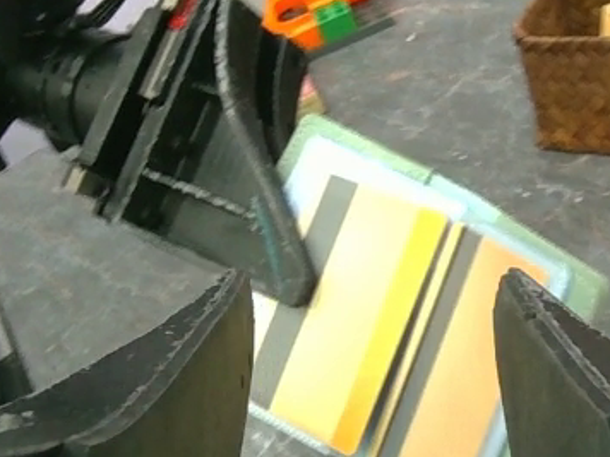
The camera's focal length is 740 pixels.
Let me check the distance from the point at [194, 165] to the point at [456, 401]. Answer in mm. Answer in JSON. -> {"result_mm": 137}
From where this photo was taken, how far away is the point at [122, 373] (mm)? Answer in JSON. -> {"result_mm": 95}
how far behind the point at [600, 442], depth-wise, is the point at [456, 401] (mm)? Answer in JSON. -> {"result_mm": 150}
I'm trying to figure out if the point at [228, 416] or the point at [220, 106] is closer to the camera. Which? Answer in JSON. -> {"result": "point at [228, 416]"}
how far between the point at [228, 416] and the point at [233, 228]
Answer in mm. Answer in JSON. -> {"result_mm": 159}
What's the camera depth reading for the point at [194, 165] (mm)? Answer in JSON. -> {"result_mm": 294}
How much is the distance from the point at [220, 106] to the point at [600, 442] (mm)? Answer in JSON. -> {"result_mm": 237}
